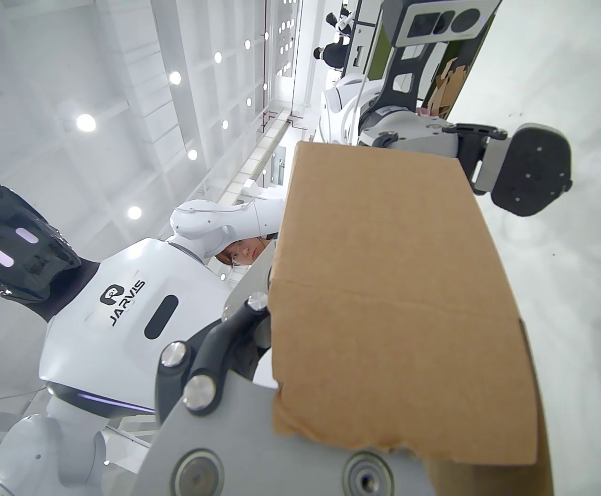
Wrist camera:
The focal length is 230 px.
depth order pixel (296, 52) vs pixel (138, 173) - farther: Pixel (296, 52).
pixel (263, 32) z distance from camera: 16.6 ft.
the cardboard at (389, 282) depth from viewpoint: 0.2 ft.
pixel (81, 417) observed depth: 0.9 ft.
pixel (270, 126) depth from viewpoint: 19.9 ft.
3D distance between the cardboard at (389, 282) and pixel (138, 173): 16.3 ft.
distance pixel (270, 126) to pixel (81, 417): 21.7 ft.
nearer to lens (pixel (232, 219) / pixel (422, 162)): Pixel (422, 162).
